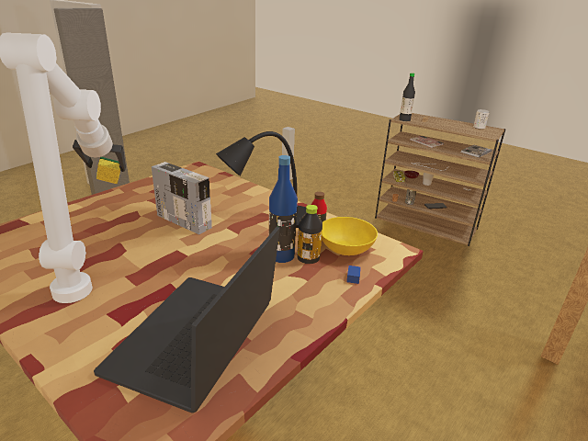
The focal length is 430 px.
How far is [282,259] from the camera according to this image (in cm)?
121.1

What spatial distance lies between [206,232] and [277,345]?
52.7cm

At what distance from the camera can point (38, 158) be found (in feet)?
2.96

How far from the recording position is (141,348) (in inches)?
35.32

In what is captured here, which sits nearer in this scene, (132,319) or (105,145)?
(132,319)

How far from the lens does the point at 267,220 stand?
4.703 feet

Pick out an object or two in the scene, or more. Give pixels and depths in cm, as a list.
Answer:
- laptop (214, 334): 75.6 cm
- block (354, 274): 114.1 cm
- bottle (284, 211): 113.8 cm
- box (182, 197): 130.9 cm

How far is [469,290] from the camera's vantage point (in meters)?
2.49

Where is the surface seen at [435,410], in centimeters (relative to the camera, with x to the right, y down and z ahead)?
(58.5, 78.2, 177.3)

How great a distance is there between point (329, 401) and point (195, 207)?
3.400ft

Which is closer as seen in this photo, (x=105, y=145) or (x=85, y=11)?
(x=105, y=145)

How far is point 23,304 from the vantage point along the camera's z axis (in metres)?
1.02

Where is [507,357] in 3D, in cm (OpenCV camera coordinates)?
(101.5, 65.3, 204.5)

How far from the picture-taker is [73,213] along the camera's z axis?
4.657ft

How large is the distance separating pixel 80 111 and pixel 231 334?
1.963 ft

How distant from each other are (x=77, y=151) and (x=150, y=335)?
549 millimetres

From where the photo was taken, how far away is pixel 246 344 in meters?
0.93

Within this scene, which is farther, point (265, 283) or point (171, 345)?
point (265, 283)
